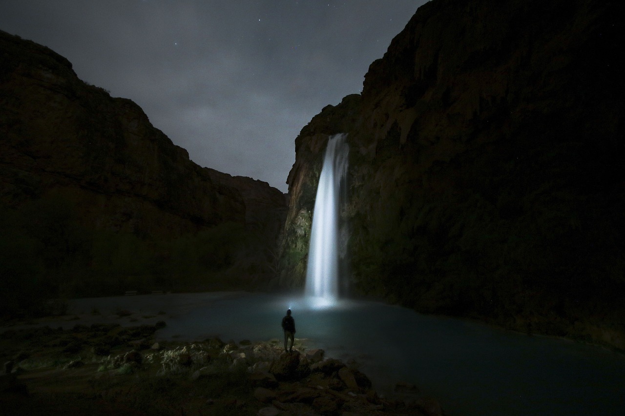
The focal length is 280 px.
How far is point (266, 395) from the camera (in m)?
4.305
